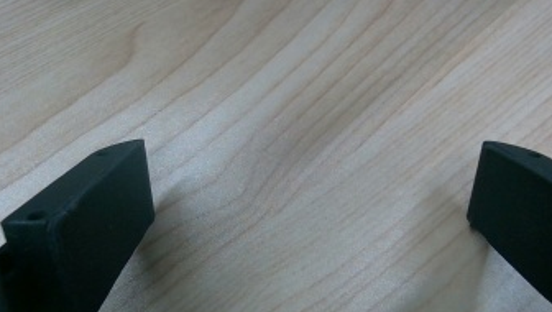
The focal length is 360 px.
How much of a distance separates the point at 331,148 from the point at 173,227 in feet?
0.171

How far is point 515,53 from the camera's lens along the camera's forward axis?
0.415ft

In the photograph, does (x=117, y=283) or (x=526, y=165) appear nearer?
(x=526, y=165)

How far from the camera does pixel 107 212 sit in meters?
0.072

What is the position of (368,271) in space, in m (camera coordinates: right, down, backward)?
(0.025, 0.031, -0.095)

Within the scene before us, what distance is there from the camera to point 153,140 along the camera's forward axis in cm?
11.3

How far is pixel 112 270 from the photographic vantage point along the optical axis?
0.242 ft

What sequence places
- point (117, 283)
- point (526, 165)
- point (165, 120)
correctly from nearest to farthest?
point (526, 165), point (117, 283), point (165, 120)

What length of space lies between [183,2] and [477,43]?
0.367 ft

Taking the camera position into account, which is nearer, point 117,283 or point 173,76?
point 117,283

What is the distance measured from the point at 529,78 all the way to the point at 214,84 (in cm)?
10.9

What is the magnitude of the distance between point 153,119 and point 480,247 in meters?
0.105

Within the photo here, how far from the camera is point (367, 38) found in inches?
5.13

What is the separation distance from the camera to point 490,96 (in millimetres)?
119

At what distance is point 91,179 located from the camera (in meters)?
0.070

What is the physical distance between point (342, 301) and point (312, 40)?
0.089 meters

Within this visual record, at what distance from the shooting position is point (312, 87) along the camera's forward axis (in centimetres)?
12.1

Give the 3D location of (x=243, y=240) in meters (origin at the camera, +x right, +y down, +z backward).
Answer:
(-0.009, 0.023, -0.099)

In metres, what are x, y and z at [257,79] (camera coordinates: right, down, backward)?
(-0.006, -0.026, -0.123)

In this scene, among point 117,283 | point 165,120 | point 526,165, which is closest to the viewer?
point 526,165

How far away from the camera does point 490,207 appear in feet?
0.272

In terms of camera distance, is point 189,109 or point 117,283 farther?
point 189,109

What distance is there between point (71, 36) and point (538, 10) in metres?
0.178
